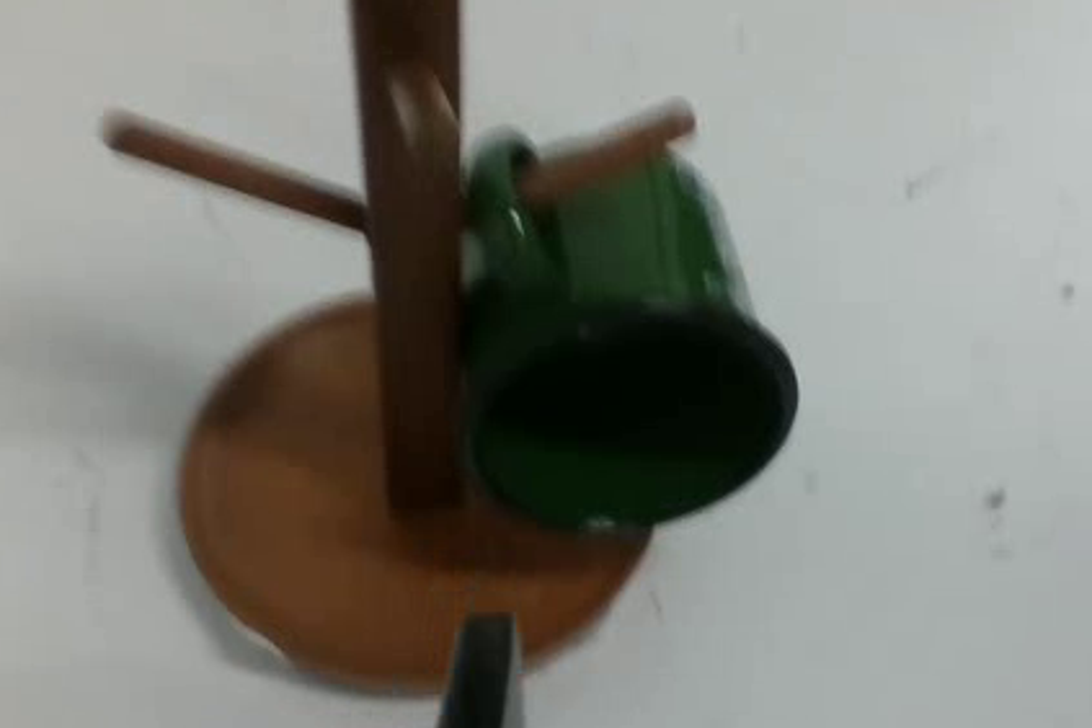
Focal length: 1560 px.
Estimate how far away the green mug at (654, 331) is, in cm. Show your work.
Physical size: about 7.6 cm
Opposite edges: (465, 331), (765, 331)
Size in the image = 765 - 465 = 300 px
Distance from the camera = focal length * physical size / size in the image = 1560 * 7.6 / 300 = 39.5 cm
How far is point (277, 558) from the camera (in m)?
0.458
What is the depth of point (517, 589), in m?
0.463
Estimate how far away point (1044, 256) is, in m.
0.577
